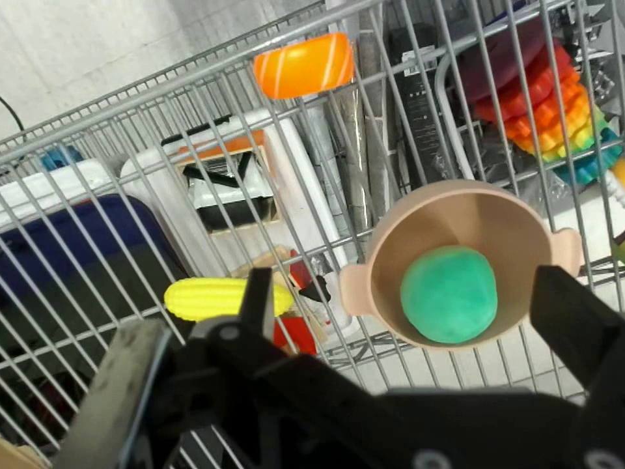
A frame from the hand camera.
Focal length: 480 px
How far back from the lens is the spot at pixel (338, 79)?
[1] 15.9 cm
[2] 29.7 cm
[2]
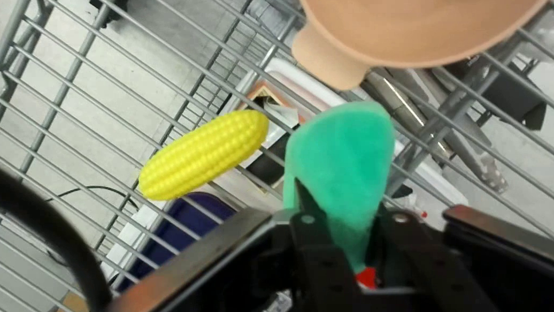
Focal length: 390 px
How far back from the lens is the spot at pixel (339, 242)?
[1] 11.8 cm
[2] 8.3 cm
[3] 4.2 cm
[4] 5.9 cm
[1]
